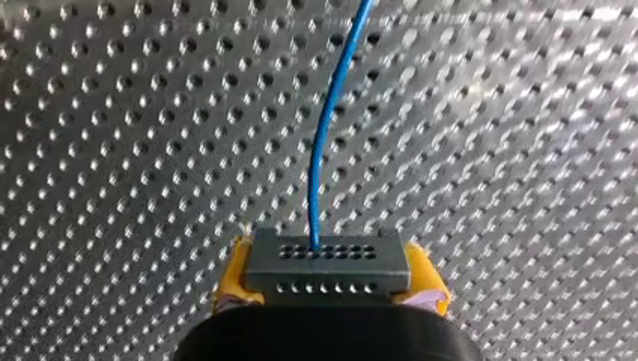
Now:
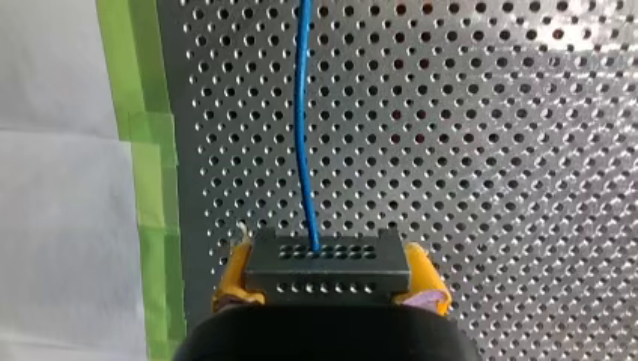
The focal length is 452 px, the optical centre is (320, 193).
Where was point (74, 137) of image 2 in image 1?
out of view
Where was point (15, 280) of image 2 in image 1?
out of view
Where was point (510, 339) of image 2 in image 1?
out of view
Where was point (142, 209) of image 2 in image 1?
out of view
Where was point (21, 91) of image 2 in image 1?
out of view
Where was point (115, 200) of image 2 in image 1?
out of view
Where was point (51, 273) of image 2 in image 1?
out of view
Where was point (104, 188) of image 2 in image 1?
out of view
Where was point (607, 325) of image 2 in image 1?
out of view
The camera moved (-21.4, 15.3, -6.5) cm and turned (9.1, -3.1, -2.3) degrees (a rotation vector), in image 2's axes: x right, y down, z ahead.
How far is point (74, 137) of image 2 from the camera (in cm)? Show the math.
In image 1: out of view, so can't triangulate
Estimated depth ≈ 41.2 cm
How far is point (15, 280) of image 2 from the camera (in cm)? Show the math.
In image 1: out of view, so can't triangulate
Estimated depth ≈ 48.7 cm
